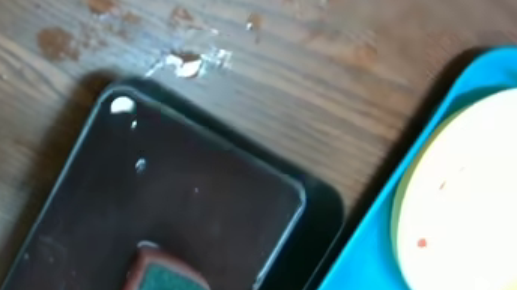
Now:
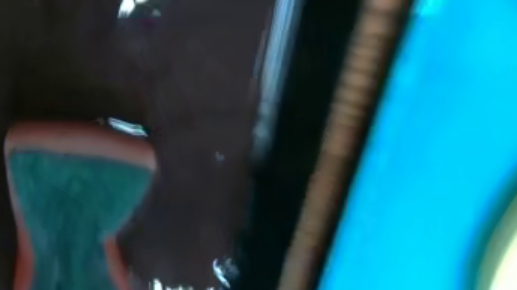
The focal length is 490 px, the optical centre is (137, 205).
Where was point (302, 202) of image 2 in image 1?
out of view
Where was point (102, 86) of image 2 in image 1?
[193, 242]
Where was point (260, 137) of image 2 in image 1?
[255, 289]
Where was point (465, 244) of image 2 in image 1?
out of view
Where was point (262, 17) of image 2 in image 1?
[274, 234]
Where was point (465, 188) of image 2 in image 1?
out of view
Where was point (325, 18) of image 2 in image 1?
[302, 246]
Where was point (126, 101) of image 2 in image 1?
[200, 252]
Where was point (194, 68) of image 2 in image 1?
[237, 247]
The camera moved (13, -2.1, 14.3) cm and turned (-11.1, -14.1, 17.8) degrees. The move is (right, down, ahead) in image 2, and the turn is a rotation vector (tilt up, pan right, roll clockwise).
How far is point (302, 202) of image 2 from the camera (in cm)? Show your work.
In image 1: out of view, so can't triangulate
Depth ≈ 19.3 cm
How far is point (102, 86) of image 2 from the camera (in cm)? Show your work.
In image 1: (193, 242)
Lens distortion: small
Without the rotation = (193, 242) rotated by (11.1, 14.1, -17.8) degrees = (315, 107)
Parallax in x = 315 - 102 = 213 px
Pixels from centre = 315 - 137 = 178 px
Depth = (focal length * move right - pixels from centre * move ahead) / parallax = (490 * 13 - 178 * 14.3) / 213 = (6370 - 2545.4) / 213 = 3824.6 / 213 = 18.0 cm
